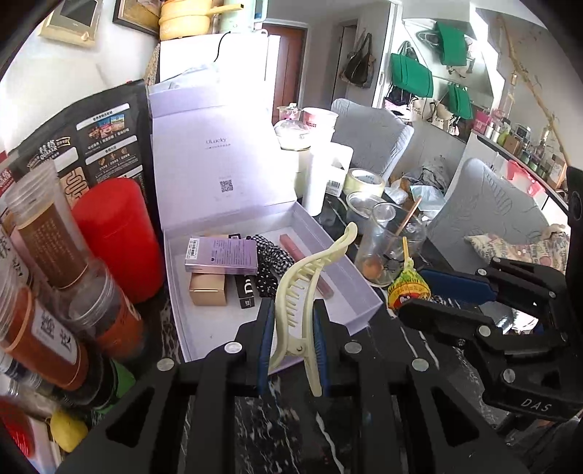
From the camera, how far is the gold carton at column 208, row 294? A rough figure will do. 252 mm.
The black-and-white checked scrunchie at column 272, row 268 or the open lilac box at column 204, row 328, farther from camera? The black-and-white checked scrunchie.
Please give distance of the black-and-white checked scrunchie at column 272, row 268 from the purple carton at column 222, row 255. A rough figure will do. 82 mm.
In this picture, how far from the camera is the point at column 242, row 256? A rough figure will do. 274 mm.
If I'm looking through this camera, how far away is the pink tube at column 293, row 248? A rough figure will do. 352 mm.
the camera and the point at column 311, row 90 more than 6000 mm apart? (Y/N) N.
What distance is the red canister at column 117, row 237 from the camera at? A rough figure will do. 186 mm.
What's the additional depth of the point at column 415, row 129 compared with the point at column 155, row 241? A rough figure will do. 1498 mm.
